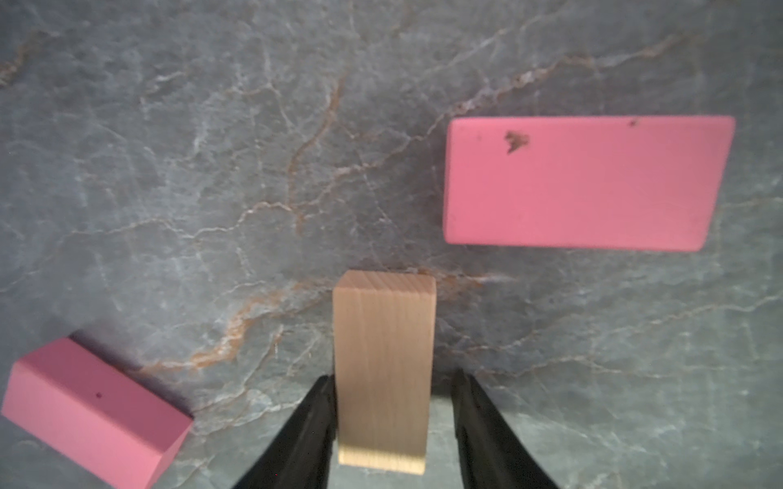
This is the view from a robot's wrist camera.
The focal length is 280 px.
> In the tool frame, what's the up-or-down component of the offset to the pink block seen at (572,182) from the tool axis?
7.0 centimetres up
> Is the target, the pink block seen at (572,182), left or right of where the fingers are?
Right
